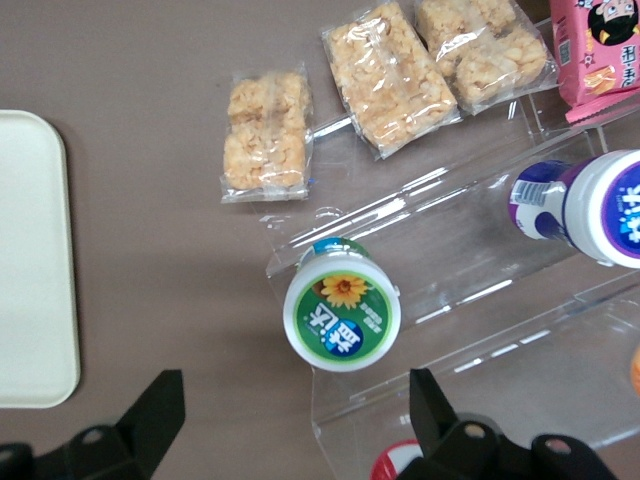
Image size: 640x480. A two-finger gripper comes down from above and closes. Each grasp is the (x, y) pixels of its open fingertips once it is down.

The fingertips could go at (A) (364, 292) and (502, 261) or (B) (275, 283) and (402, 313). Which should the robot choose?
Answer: B

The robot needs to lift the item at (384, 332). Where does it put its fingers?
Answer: [[269, 309], [408, 287]]

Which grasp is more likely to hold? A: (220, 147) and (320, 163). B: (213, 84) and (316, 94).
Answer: A

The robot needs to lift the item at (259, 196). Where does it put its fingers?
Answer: [[216, 129], [327, 129]]

